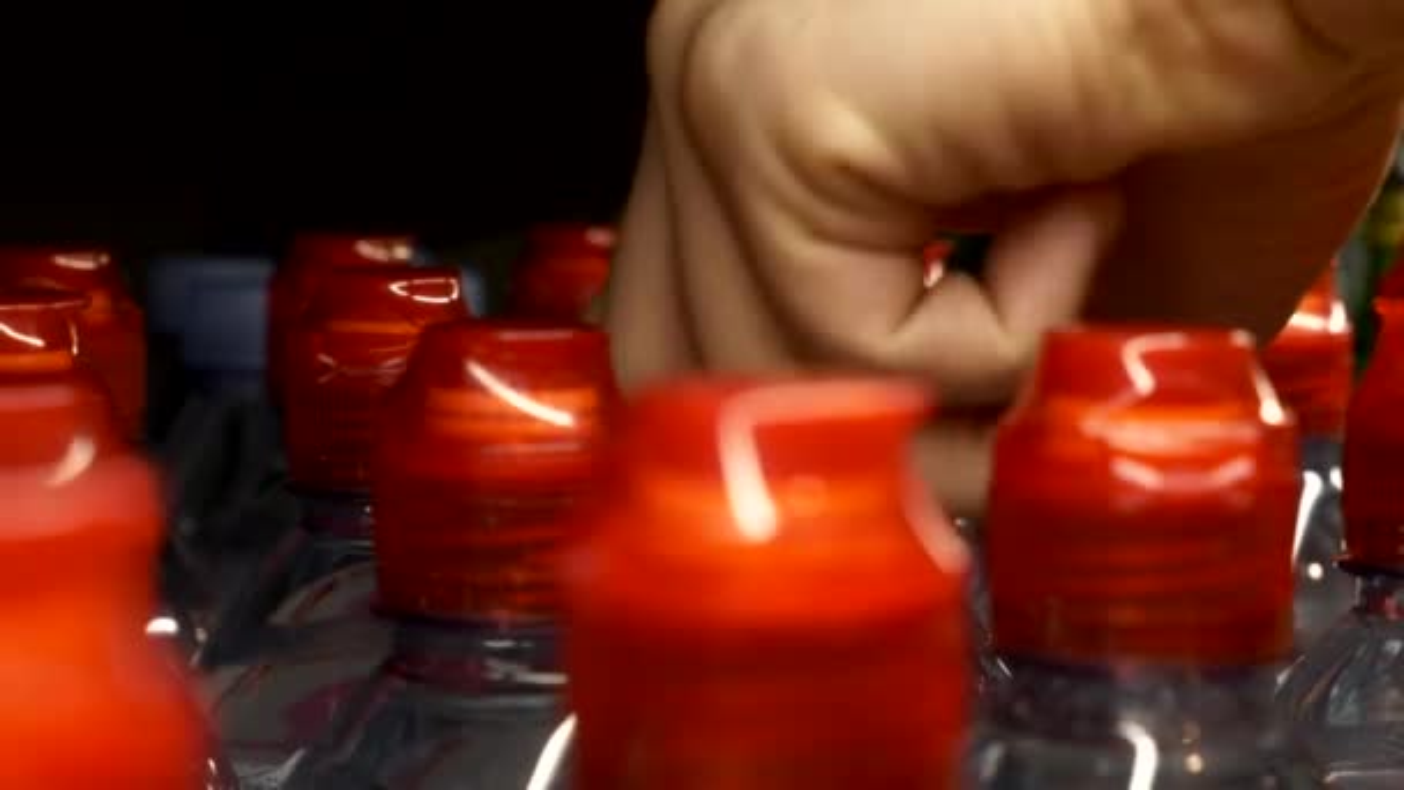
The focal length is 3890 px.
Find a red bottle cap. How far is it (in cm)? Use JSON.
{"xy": [1144, 504], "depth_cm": 37.5}
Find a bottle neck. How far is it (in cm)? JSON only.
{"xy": [1132, 698], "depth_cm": 39.5}
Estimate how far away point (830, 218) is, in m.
0.44
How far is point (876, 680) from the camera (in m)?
0.35
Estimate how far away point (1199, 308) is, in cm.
47.5
